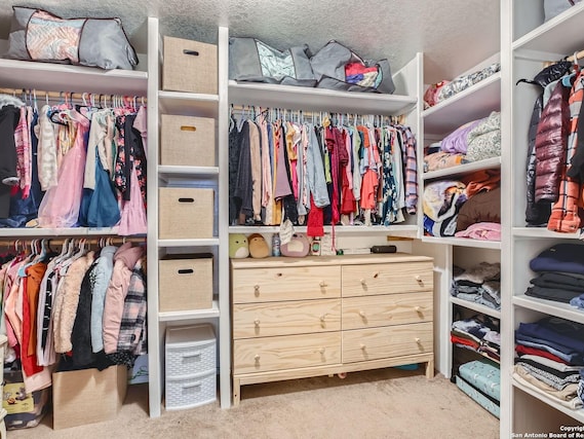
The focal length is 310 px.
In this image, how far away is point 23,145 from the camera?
5.45ft

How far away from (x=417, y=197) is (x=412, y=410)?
4.34 ft

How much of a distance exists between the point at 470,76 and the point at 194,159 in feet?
5.54

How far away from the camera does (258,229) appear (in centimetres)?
199

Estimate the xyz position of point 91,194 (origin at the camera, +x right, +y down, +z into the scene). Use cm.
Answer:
(-114, -14, 174)

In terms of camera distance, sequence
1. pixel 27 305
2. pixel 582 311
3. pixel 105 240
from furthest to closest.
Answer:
pixel 105 240 > pixel 27 305 > pixel 582 311

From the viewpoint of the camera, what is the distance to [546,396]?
1.36 metres

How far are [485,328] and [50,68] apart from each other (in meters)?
2.92

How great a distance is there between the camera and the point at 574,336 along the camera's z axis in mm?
1399

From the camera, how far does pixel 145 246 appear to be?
6.60 ft

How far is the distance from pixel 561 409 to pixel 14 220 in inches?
108

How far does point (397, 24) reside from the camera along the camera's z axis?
6.17 feet

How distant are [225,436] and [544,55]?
2.43 m

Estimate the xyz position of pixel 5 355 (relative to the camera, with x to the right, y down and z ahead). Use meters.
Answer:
(-1.48, 0.70, 1.56)

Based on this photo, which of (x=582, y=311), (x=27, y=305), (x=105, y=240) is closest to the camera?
(x=582, y=311)

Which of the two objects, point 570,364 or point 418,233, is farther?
point 418,233

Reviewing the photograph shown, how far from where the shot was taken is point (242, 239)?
84.5 inches

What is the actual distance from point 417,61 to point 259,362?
224 centimetres

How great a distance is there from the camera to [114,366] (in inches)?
67.8

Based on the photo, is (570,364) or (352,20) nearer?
(570,364)

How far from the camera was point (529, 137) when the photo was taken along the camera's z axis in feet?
4.94

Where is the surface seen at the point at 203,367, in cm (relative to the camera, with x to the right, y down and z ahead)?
(-52, 87, 184)
